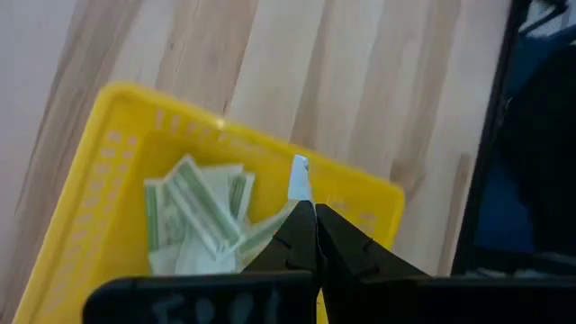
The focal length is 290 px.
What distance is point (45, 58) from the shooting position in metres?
0.140

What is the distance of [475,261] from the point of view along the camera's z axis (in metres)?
0.275

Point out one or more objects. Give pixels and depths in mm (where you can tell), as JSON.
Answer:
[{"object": "yellow tray", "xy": [107, 135], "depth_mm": 111}, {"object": "small pale narrow packet", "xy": [299, 178]}]

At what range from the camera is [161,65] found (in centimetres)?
16.0

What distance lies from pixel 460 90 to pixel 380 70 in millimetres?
89

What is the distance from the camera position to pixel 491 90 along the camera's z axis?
27.1 centimetres

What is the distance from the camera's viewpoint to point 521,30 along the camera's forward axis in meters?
0.277

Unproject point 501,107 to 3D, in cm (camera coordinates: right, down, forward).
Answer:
(20.3, -5.5, 27.8)

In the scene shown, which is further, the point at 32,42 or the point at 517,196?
the point at 517,196

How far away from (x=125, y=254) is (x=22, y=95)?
9.2 centimetres

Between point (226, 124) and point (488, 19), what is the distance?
0.277m

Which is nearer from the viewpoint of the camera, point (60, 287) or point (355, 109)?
point (60, 287)

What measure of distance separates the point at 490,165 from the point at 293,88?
21.3 cm

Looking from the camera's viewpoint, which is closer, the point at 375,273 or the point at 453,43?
the point at 375,273

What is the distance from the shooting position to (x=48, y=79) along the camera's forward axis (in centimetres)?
14.1

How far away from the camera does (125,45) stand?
153 mm

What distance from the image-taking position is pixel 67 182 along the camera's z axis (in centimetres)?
10.2

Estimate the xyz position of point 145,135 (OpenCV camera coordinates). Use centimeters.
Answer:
(-7.8, -1.6, 15.5)
